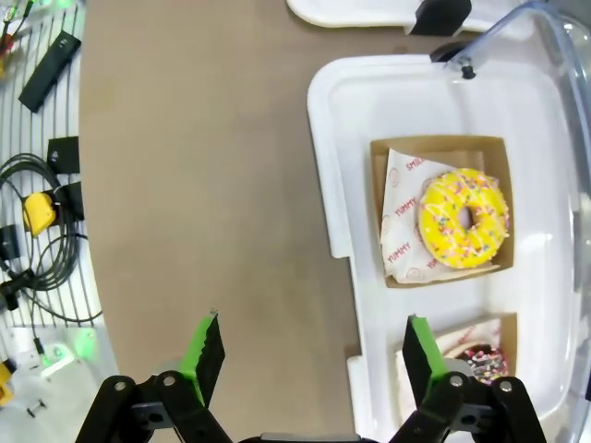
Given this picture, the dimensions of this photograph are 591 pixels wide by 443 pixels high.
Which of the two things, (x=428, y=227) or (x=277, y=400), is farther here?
(x=277, y=400)

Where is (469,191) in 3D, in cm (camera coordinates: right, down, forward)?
(15.9, -3.5, 27.6)

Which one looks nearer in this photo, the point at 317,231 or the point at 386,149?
the point at 386,149

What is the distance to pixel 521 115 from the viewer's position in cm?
30.4

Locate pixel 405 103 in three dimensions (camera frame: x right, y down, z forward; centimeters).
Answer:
(10.8, -12.3, 29.9)

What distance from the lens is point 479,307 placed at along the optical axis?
316 mm

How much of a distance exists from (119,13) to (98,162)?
182mm

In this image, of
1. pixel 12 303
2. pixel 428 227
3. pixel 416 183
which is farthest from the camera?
pixel 12 303

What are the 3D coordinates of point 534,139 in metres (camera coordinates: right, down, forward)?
(0.274, -0.103, 0.305)

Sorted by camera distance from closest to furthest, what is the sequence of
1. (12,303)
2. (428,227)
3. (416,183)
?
(428,227) < (416,183) < (12,303)

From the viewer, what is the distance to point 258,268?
0.315 metres

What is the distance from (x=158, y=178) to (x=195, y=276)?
0.338 ft

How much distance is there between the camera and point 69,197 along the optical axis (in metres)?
0.430

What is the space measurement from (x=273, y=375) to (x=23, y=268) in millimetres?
482

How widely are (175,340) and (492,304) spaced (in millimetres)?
341

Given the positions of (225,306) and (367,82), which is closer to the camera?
(367,82)

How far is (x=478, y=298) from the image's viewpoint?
315 mm

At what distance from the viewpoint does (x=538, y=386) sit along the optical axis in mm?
328

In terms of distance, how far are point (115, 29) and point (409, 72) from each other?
323 mm

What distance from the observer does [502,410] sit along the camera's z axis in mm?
71

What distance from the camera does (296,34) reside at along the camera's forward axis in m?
0.299

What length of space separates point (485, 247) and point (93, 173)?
39.7 centimetres

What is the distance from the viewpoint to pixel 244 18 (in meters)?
0.297
